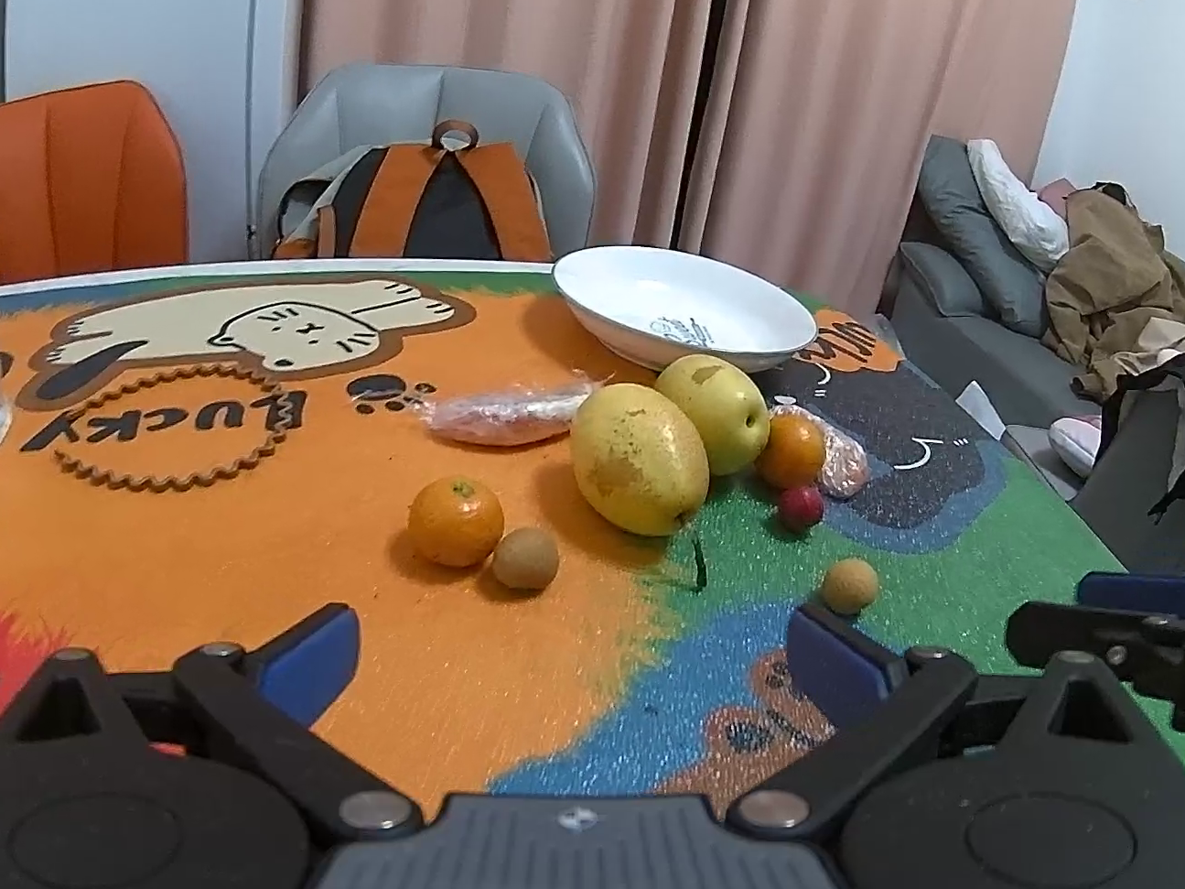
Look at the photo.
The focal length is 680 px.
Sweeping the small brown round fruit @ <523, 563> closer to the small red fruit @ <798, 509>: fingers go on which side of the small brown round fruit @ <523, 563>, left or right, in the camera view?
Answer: Left.
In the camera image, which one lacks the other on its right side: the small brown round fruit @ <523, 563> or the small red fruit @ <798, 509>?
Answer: The small red fruit.
